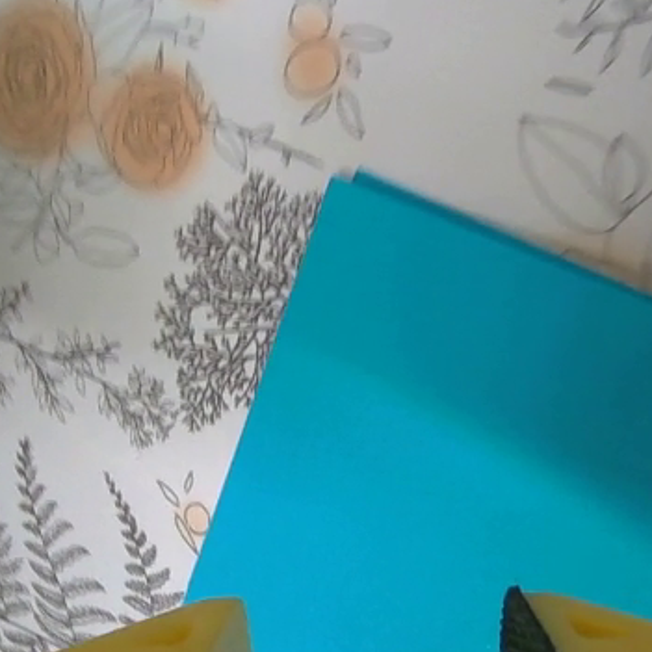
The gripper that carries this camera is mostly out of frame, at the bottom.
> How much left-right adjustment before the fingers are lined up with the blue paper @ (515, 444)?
2.6 centimeters to the right
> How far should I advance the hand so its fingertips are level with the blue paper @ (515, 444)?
~4.5 centimeters
